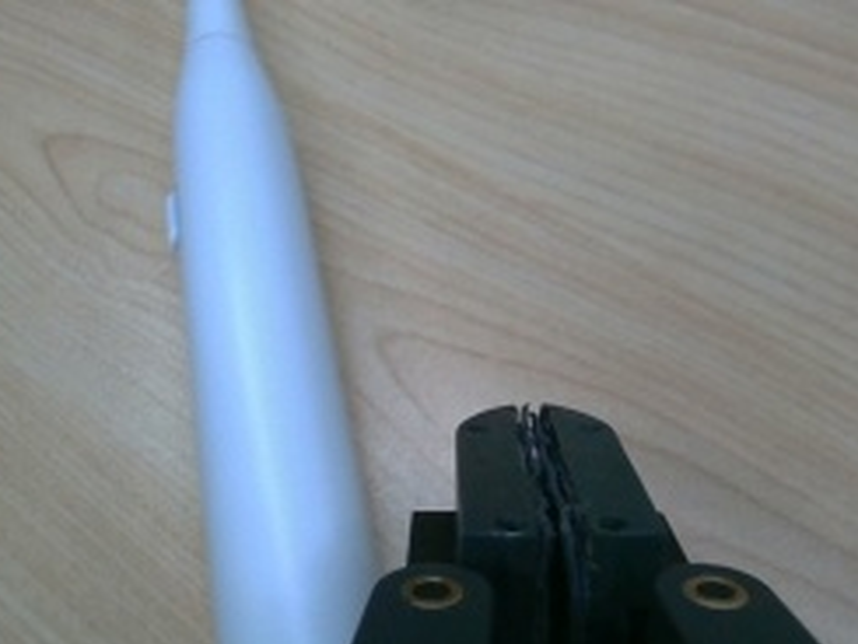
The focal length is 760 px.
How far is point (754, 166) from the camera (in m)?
0.162
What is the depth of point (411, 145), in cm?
16.9
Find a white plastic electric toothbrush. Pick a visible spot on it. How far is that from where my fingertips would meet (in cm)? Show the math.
Where the fingertips would meet: pixel (524, 463), depth ≈ 11.2 cm
White plastic electric toothbrush: pixel (292, 561), depth ≈ 12.1 cm
Ahead = object depth - fingertip depth = 12.1 - 11.2 = 0.9 cm
Right of the fingertips ≈ -3.6 cm
Down from the fingertips ≈ 1.6 cm
Distance = √(ahead² + right² + down²) = √(0.9² + (-3.6)² + 1.6²) = 4.0 cm
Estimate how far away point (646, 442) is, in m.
0.137
